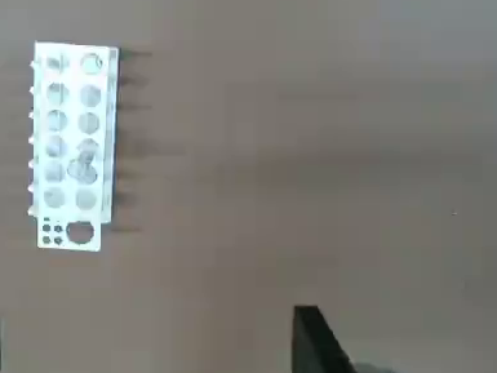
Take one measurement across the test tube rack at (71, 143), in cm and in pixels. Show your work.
Real span ~ 22.3 cm
Opposite edges: (68, 249), (76, 45)
Span in the image = sqrt((76 - 68)**2 + (249 - 45)**2) = 204 px
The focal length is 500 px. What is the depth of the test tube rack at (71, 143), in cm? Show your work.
Depth = focal length * real span / span in the image = 500 * 22.3 / 204 = 54.7 cm
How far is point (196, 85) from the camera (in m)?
0.615
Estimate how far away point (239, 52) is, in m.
0.607
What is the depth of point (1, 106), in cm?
61.9
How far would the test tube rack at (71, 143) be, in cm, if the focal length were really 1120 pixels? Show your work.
Depth = focal length * real span / span in the image = 1120 * 22.3 / 204 = 122.4 cm
